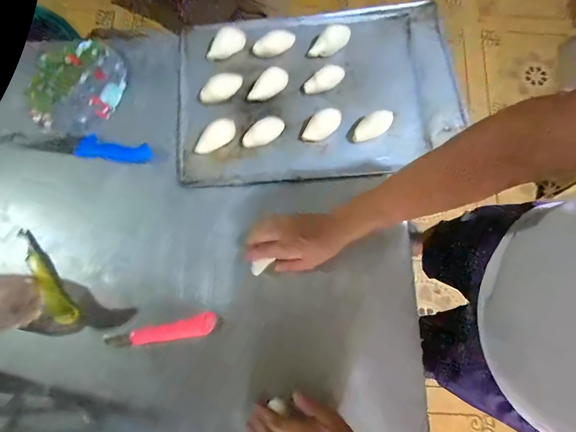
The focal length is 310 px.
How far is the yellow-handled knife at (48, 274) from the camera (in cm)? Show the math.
Edges: (18, 232), (72, 324)
Actual size across the line of sight ≈ 17.9 cm
Size in the image = √((72 − 18)² + (324 − 232)²) = 107 px
Distance = focal length × actual size ÷ size in the image = 310 × 17.9 ÷ 107 = 51.9 cm
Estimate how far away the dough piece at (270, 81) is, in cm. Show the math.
Edges: (278, 67), (252, 101)
Actual size across the line of sight ≈ 7.9 cm
Size in the image = √((278 − 252)² + (101 − 67)²) = 43 px
Distance = focal length × actual size ÷ size in the image = 310 × 7.9 ÷ 43 = 57.0 cm
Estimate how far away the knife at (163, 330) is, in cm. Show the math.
Edges: (108, 344), (219, 317)
Actual size across the line of sight ≈ 18.8 cm
Size in the image = √((219 − 108)² + (344 − 317)²) = 114 px
Distance = focal length × actual size ÷ size in the image = 310 × 18.8 ÷ 114 = 51.1 cm
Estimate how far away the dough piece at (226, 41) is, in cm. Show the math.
Edges: (211, 43), (245, 43)
Actual size across the line of sight ≈ 6.5 cm
Size in the image = 245 − 211 = 34 px
Distance = focal length × actual size ÷ size in the image = 310 × 6.5 ÷ 34 = 59.3 cm
